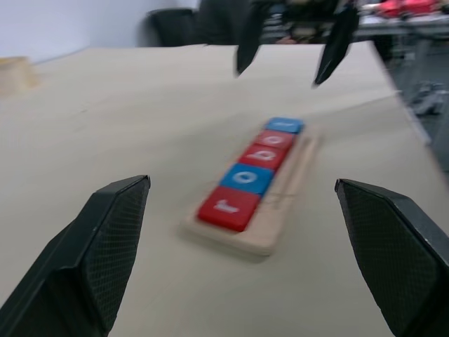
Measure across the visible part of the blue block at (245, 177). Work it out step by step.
Actual size ≈ 3.1 cm
Opposite edges: (227, 173), (269, 183)
Size in pixels = √((269 − 227)² + (183 − 173)²) = 43 px
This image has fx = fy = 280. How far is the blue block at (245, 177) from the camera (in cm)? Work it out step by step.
Depth = focal length × actual size / size in pixels = 280 × 3.1 / 43 = 20.2 cm
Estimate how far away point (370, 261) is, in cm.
7.9
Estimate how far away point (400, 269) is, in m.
0.066
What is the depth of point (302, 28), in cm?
25.6
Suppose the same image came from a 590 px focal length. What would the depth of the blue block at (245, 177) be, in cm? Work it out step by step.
Depth = focal length × actual size / size in pixels = 590 × 3.1 / 43 = 42.5 cm
